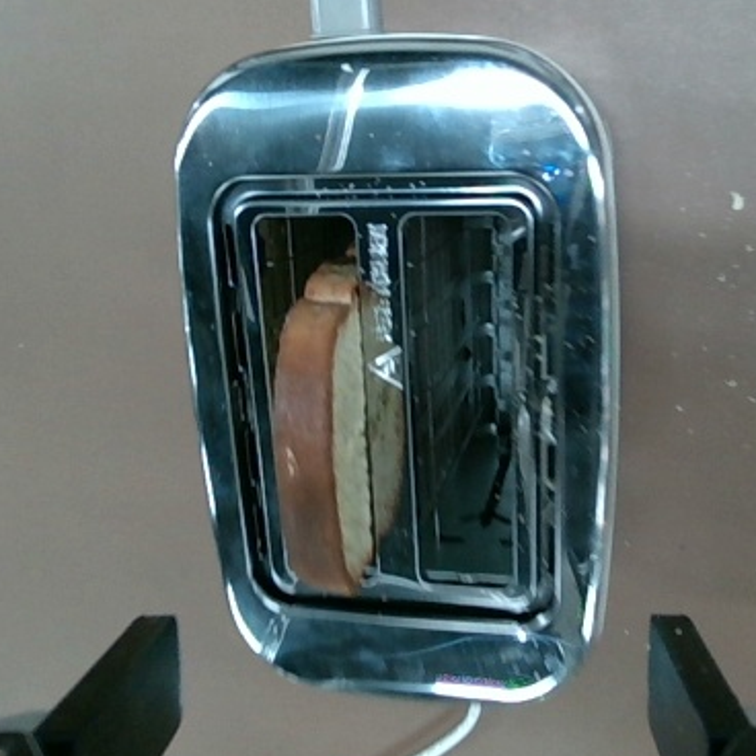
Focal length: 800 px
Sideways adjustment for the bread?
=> Left 2.9 cm
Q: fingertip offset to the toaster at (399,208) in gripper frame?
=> Left 1.2 cm, up 9.4 cm, forward 10.3 cm
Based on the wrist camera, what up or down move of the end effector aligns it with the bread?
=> Up 2.9 cm
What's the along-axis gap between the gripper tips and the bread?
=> 8.2 cm
